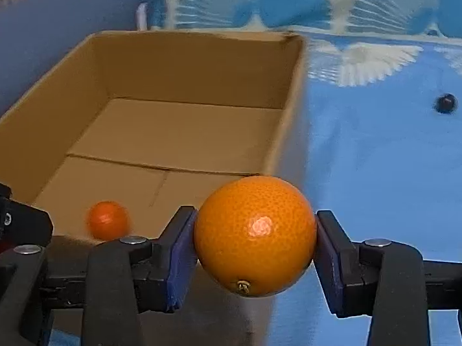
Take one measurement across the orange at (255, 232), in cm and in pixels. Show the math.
Physical size ≈ 3.3 cm
Edge pixels: (255, 175), (255, 297)
Apparent size = 297 − 175 = 122 px
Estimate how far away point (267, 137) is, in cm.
56.0
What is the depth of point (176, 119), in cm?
60.4
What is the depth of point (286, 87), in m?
0.588
